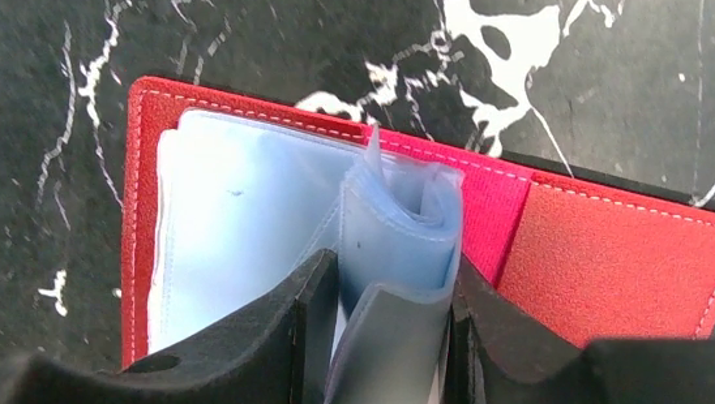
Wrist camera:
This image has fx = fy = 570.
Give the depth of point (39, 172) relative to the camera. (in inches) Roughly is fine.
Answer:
6 inches, roughly.
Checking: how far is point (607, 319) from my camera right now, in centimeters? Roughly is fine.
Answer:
It's 15 centimeters away.
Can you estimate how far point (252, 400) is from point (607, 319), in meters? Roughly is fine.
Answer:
It's about 0.11 meters.
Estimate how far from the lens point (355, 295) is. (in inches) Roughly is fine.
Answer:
About 5 inches from the camera.
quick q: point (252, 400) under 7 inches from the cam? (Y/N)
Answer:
Y
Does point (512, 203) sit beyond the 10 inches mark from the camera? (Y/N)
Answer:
N
